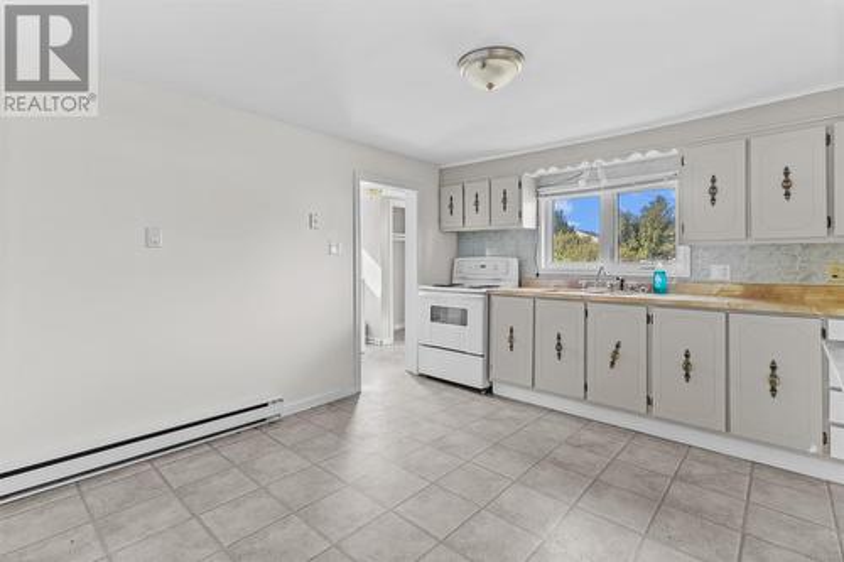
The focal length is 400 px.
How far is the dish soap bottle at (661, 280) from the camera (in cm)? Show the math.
Endpoints: (660, 262), (660, 294)
True span: about 25.2 cm
Span in pixels = 294 - 262 = 32 px
Depth = focal length * true span / span in pixels = 400 * 25.2 / 32 = 315.0 cm
